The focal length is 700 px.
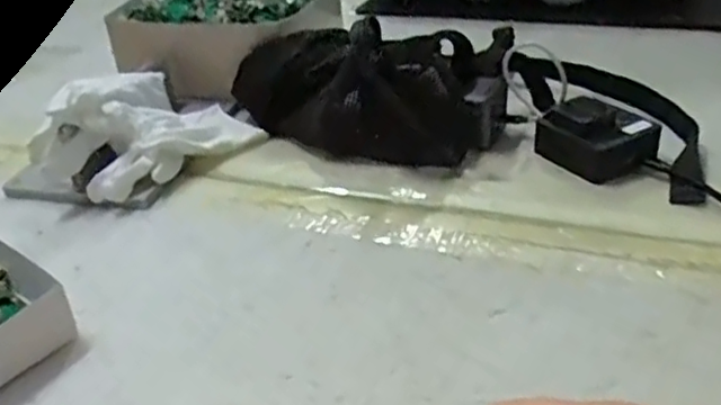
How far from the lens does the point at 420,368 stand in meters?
0.407

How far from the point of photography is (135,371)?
417 millimetres

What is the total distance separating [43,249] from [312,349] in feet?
0.786

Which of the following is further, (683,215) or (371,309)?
(683,215)

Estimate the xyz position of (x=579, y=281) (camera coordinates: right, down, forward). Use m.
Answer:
(0.144, 0.052, 0.461)

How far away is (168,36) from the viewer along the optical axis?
2.315ft

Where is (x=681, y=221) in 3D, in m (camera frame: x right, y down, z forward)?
(0.234, 0.014, 0.511)

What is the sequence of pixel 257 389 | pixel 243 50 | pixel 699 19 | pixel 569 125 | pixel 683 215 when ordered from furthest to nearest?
pixel 699 19 → pixel 243 50 → pixel 569 125 → pixel 683 215 → pixel 257 389

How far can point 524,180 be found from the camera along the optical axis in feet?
1.878

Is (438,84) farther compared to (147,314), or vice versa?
(438,84)

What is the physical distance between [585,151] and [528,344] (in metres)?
0.216

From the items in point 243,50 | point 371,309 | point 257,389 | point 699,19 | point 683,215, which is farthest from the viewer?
point 699,19

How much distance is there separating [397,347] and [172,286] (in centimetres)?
16.1

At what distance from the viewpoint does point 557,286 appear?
0.457 metres

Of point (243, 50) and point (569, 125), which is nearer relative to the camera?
point (569, 125)

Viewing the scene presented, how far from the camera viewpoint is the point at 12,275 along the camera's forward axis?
47.6 centimetres

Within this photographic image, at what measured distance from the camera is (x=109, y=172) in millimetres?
565

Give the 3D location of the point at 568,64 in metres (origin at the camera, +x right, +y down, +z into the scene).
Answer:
(0.207, -0.137, 0.696)

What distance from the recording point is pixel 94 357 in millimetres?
429

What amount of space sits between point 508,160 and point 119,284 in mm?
330

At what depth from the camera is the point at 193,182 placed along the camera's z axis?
0.597m

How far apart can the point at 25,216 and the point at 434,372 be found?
14.62 inches

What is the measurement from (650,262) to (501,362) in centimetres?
14.1
